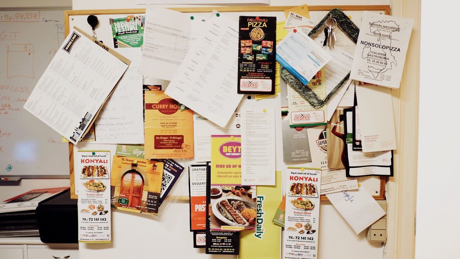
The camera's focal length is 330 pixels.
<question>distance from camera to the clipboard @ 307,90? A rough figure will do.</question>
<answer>1018 millimeters.</answer>
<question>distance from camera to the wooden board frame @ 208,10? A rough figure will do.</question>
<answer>1023 millimeters.</answer>
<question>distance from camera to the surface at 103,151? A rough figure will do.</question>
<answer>1063 millimeters.</answer>
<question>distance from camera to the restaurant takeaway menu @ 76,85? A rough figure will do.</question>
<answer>1028 millimeters.</answer>
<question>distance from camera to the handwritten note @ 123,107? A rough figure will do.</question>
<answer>1047 millimeters.</answer>
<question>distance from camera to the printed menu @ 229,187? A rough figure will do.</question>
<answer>1048 millimeters.</answer>
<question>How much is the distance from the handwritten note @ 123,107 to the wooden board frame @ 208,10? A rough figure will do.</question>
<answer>405 millimeters.</answer>
